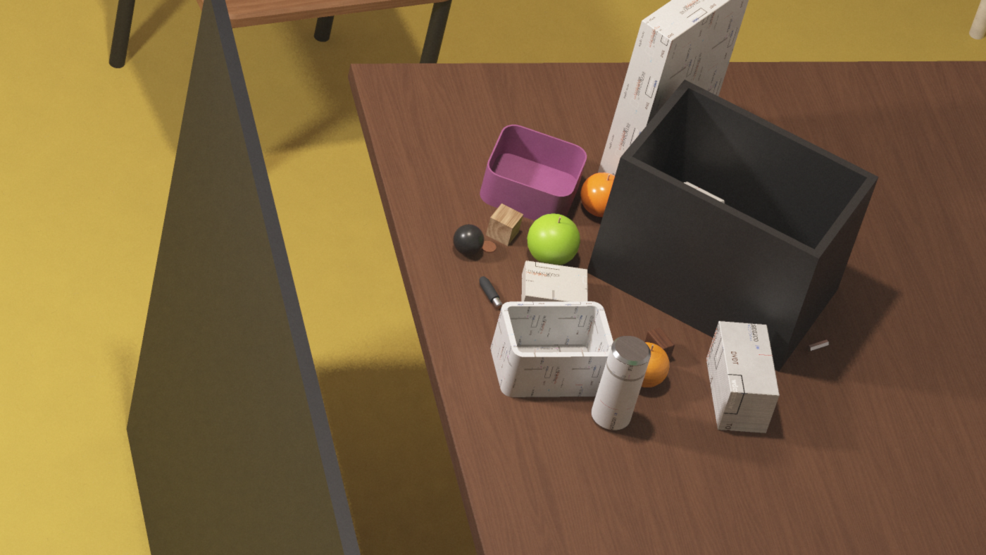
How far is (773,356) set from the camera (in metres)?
5.088

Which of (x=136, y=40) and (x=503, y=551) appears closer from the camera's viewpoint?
(x=503, y=551)

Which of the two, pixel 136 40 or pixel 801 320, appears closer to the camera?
pixel 801 320

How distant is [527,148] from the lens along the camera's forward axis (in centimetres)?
528.7

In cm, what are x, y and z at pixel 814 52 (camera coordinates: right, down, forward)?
(58.5, -40.9, 682.9)

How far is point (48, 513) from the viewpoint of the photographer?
571.2 cm

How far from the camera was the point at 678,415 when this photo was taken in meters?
5.005

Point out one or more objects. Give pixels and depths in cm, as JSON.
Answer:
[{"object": "plug", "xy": [490, 291], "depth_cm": 508.4}, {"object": "box", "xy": [553, 283], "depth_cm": 509.6}]

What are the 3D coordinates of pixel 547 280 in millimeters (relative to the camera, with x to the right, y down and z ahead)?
(74, 4, 5098)

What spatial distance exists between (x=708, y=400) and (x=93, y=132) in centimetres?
165.6

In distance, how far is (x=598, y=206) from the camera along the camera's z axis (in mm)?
5214

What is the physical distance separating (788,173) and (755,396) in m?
0.356

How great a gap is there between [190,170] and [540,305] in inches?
25.30

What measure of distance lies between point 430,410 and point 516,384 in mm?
1071

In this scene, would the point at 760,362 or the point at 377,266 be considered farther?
the point at 377,266

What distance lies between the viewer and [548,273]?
510.7cm

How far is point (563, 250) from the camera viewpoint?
511.9 cm

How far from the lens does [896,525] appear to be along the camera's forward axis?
4939 mm
